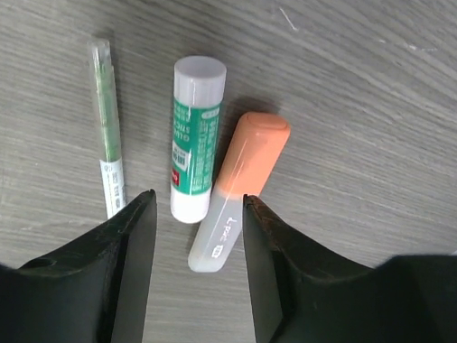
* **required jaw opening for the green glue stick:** 1.9cm
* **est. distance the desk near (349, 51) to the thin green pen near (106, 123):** 10.6cm
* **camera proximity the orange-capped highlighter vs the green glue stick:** The green glue stick
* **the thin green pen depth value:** 14.4cm
